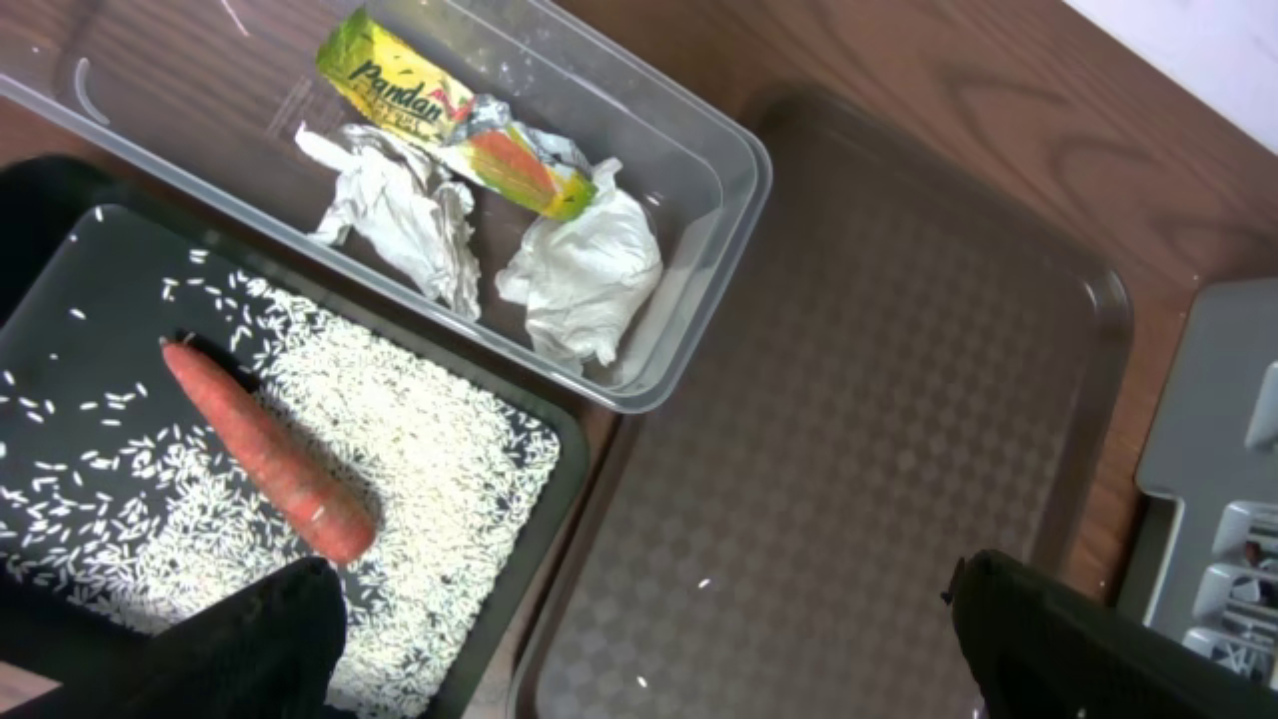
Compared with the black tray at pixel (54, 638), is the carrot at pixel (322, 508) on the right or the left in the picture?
Right
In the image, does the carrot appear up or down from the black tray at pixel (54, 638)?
Up
